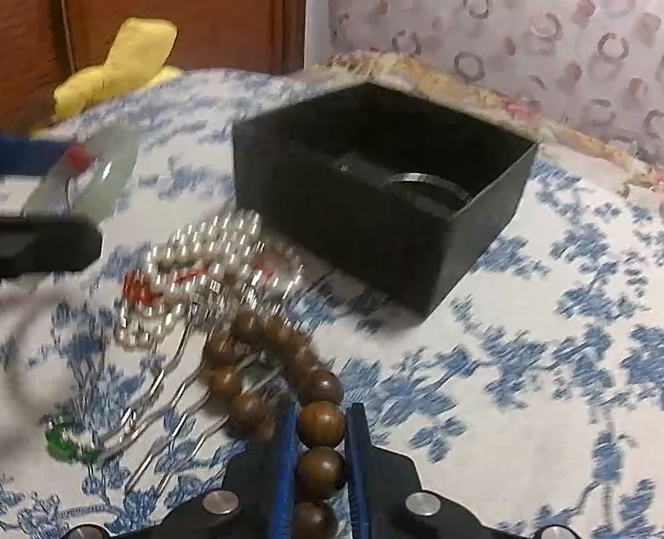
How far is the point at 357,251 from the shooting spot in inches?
8.10

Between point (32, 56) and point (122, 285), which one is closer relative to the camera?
point (122, 285)

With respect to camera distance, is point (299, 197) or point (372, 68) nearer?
point (299, 197)

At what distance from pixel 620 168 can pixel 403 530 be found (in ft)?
4.348

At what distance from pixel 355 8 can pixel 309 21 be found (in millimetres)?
255

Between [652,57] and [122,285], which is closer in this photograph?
[122,285]

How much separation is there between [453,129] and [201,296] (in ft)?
0.621

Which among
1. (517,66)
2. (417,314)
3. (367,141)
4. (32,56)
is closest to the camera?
(417,314)

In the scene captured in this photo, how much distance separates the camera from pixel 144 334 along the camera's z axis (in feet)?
0.593

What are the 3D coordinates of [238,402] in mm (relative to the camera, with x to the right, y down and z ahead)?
(-33, 47, 149)

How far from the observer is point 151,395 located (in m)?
0.160

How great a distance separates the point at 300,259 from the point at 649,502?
205 mm

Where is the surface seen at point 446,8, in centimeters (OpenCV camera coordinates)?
(54.3, -124.8, 178.2)

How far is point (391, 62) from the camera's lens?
133.5cm

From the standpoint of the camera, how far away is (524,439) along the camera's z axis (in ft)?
0.507

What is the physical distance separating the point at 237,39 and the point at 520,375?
49.42 inches

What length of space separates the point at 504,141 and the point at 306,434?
220 millimetres

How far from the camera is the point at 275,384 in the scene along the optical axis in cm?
16.5

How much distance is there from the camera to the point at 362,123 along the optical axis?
1.001 feet

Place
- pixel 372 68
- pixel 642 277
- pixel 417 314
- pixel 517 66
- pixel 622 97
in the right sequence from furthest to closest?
pixel 517 66
pixel 622 97
pixel 372 68
pixel 642 277
pixel 417 314

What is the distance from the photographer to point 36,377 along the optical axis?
160 mm

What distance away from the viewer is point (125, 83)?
61.2 centimetres

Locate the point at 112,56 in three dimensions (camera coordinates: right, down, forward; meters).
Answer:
(-0.339, -0.344, 0.575)
